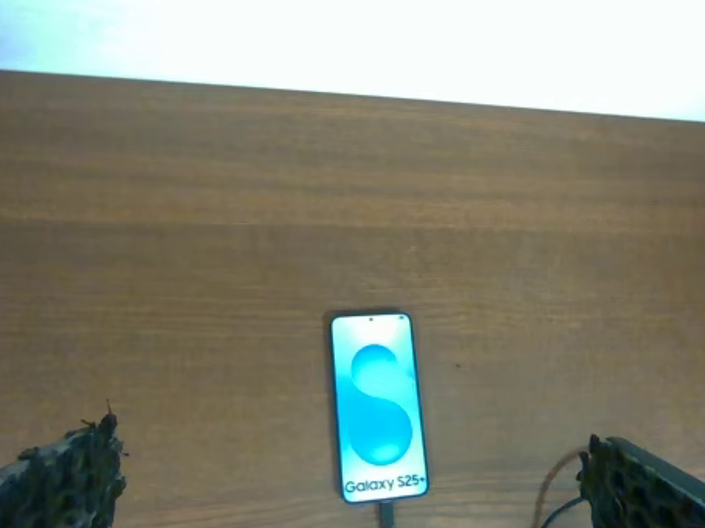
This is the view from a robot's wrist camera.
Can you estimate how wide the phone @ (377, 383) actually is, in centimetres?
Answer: Somewhere near 7.3 centimetres.
